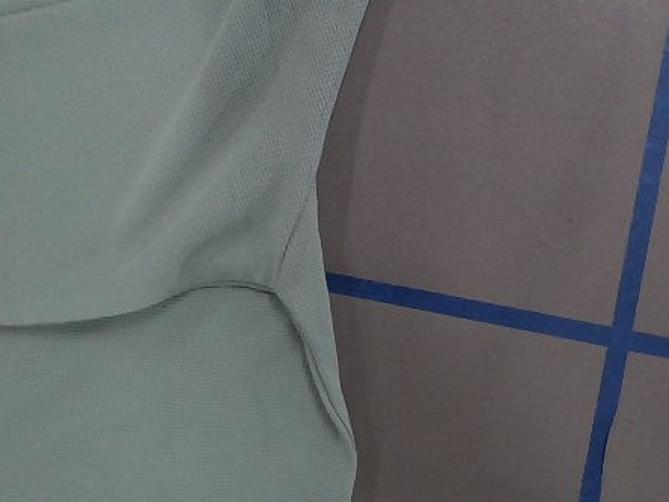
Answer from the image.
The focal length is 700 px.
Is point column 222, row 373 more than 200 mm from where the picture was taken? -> yes
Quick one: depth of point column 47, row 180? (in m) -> approximately 0.37 m
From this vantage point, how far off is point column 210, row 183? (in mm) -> approximately 354 mm
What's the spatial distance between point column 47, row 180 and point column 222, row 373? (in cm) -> approximately 13 cm
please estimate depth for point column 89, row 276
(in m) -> approximately 0.37 m
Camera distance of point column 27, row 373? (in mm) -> approximately 375 mm
